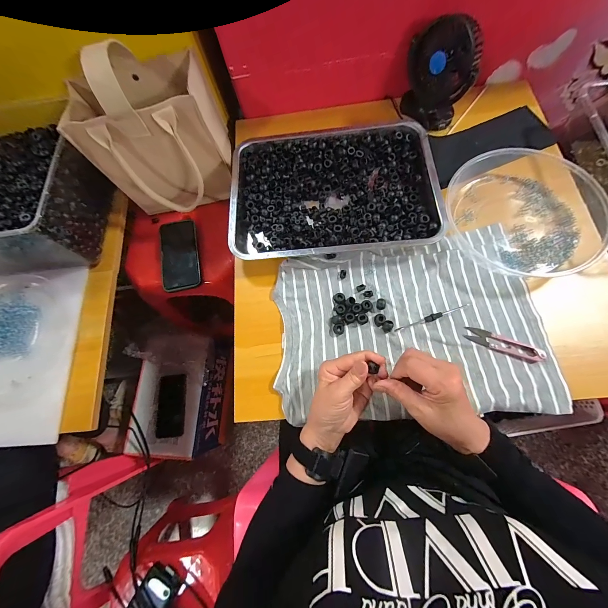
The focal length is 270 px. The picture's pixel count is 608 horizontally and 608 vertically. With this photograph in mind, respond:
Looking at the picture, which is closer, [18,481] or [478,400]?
[478,400]

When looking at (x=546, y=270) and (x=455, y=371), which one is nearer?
(x=455, y=371)

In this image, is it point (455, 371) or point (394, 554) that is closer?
point (394, 554)

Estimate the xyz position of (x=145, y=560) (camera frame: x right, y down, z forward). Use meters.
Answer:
(-0.363, 0.587, 0.609)

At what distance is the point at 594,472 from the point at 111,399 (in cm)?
156.4

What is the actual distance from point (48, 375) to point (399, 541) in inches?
24.18

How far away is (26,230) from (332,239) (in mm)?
474

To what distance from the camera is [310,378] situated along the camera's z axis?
0.398m

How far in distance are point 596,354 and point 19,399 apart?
0.940 m

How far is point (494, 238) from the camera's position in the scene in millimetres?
434

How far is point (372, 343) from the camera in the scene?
0.406 meters

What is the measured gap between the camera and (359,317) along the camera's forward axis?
40.8cm

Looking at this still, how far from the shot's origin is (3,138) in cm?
54.1

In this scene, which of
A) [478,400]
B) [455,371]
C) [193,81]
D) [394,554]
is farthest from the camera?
[193,81]

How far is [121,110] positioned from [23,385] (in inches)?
19.63

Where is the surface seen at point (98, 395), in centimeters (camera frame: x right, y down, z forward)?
(-37.2, 16.6, 48.2)

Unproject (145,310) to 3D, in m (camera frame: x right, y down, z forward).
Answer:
(-0.467, 0.019, 0.783)

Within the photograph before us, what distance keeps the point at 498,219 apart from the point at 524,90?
317 mm

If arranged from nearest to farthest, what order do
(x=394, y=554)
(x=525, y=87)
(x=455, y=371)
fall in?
(x=394, y=554)
(x=455, y=371)
(x=525, y=87)

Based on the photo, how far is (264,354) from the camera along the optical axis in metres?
0.424

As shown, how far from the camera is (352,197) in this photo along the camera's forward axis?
466 millimetres

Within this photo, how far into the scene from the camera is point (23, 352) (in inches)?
19.47

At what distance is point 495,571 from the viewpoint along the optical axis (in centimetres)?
20.1
